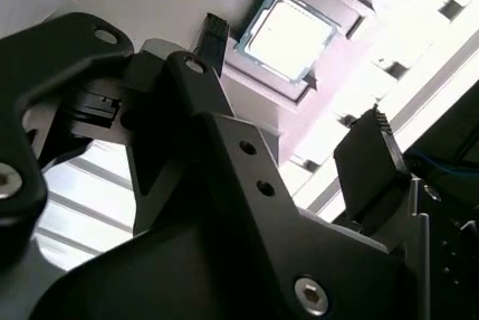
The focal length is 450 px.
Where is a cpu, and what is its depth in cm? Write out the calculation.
Pixel: (287, 35)
Edges: (254, 16), (317, 58)
Size in pixels = sqrt((317 - 254)^2 + (58 - 16)^2) = 76 px
True size ≈ 3.7 cm
Distance from the camera = focal length * true size / size in pixels = 450 * 3.7 / 76 = 21.9 cm
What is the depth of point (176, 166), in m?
0.101
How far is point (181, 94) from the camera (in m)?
0.104
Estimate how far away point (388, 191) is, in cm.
13.4
